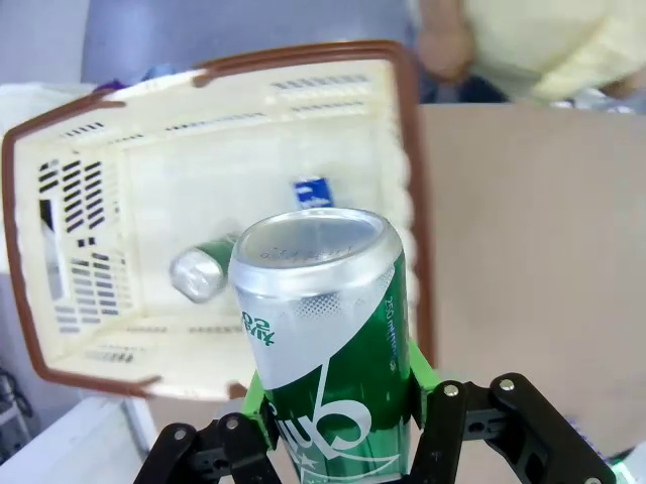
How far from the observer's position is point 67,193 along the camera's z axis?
322 millimetres

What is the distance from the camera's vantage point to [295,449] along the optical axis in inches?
4.50

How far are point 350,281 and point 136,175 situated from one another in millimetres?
430

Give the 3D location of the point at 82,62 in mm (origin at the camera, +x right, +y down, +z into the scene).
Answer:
(-896, -722, 1071)

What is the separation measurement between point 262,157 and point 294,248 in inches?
13.44

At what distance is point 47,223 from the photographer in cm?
29.6

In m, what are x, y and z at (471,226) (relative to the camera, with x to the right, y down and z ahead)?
(0.191, -0.029, 0.421)

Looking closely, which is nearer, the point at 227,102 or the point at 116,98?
the point at 116,98

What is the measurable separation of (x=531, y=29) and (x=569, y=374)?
0.489 m

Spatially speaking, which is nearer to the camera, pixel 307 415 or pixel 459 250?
pixel 307 415

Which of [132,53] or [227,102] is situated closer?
[227,102]

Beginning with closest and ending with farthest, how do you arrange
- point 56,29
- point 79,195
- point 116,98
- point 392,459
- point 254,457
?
1. point 254,457
2. point 392,459
3. point 116,98
4. point 79,195
5. point 56,29

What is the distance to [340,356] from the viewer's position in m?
0.095

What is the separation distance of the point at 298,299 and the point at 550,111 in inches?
19.01

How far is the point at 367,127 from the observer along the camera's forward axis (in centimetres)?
39.9

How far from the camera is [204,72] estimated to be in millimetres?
215

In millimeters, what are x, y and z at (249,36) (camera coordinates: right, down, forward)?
(-210, -680, 1019)

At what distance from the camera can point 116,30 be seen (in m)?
1.048

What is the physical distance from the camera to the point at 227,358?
1.100 feet

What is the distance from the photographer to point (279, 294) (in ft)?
0.296

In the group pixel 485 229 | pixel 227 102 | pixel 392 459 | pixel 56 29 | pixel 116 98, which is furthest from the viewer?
pixel 56 29

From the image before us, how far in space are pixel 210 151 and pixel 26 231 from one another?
0.233 metres

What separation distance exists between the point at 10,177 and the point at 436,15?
505 millimetres
